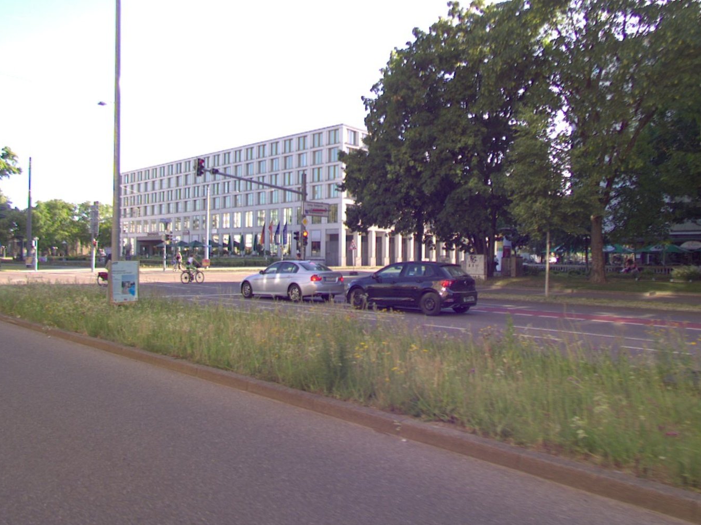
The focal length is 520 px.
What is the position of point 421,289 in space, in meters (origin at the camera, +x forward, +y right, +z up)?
(14.00, 1.93, -0.69)

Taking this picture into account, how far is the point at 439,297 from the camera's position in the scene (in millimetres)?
13559

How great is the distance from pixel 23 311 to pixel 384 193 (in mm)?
19714

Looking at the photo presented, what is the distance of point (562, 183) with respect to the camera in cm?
1992

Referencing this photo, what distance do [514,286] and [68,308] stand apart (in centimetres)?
2108

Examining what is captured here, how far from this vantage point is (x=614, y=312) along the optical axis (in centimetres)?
1560

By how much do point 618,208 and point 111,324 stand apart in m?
27.6

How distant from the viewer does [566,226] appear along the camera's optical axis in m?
20.1

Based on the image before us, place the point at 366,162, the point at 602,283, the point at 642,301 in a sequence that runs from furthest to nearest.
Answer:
1. the point at 366,162
2. the point at 602,283
3. the point at 642,301

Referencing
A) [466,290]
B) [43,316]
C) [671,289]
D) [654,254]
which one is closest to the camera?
[43,316]

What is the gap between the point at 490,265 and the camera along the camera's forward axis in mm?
30287

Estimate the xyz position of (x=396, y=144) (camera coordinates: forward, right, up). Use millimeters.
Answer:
(28617, 2601, 6367)

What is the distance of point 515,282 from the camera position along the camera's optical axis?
2719 cm

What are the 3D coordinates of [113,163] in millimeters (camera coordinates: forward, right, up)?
(11151, -5049, 2061)

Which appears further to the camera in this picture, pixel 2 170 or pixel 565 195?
pixel 2 170

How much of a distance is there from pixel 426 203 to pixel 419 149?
9.79m

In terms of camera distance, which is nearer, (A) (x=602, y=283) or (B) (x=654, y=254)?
(A) (x=602, y=283)

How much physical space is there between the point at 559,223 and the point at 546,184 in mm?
1576

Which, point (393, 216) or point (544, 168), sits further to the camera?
point (393, 216)

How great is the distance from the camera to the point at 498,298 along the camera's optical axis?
20.6 metres

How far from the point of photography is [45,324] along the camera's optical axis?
10.1 metres

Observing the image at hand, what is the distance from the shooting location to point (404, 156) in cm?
2571

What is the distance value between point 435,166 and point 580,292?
8834mm
